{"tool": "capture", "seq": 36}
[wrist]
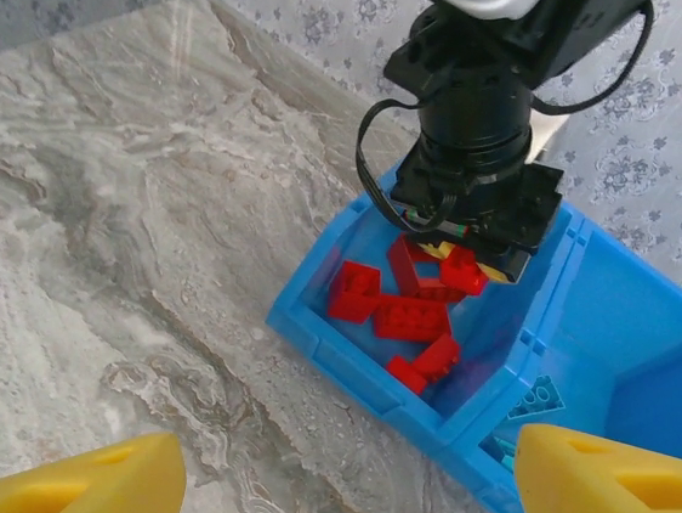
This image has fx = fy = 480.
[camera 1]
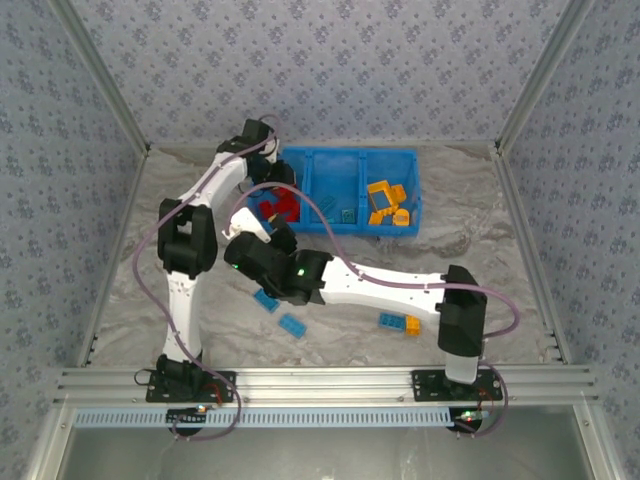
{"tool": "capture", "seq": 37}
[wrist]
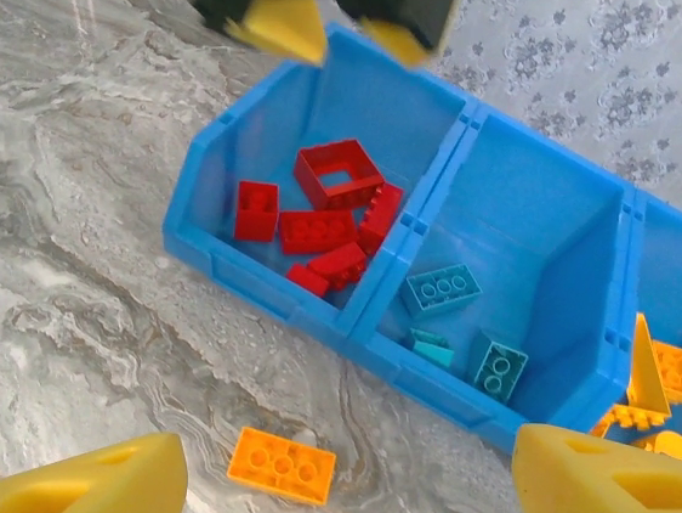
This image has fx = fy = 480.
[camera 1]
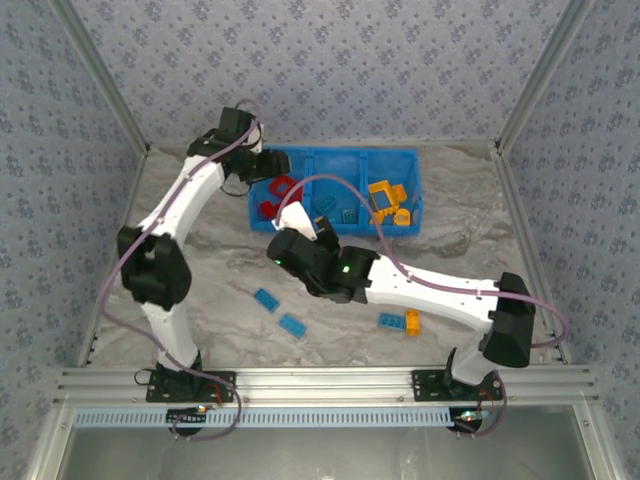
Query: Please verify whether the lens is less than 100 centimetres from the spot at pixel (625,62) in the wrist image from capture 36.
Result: Yes
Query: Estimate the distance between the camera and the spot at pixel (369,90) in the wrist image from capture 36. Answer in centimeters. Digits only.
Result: 62.2
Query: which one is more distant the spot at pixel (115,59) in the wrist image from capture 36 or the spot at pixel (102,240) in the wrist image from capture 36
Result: spot at pixel (115,59) in the wrist image from capture 36
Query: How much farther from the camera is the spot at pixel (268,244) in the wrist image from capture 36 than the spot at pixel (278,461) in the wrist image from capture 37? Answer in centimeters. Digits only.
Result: 12.6
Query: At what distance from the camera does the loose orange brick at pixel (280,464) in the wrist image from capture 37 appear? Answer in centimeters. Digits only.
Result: 29.6
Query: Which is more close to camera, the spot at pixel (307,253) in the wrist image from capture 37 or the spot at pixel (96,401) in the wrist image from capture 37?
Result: spot at pixel (96,401) in the wrist image from capture 37
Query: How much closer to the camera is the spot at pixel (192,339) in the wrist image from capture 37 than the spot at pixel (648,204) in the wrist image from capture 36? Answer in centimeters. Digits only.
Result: 18.1
